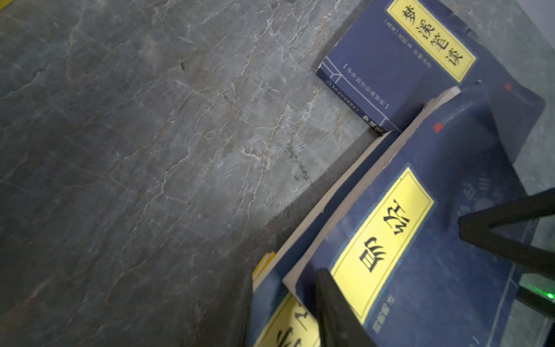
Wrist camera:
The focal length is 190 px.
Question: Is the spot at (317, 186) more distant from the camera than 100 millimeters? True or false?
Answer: true

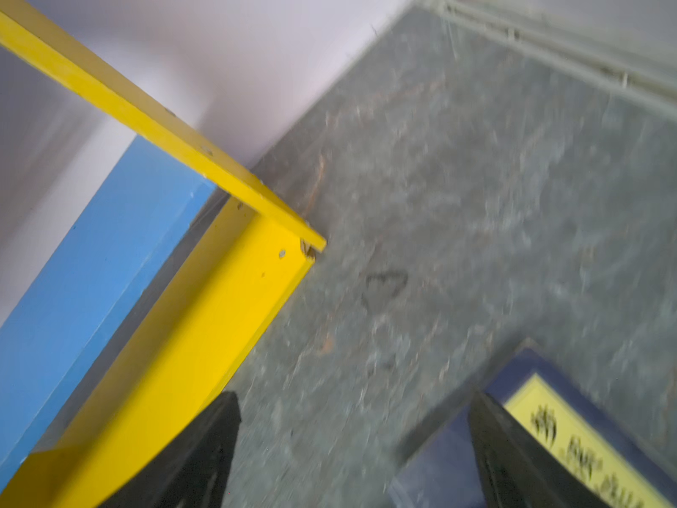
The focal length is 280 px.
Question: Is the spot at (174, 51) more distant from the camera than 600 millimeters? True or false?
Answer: false

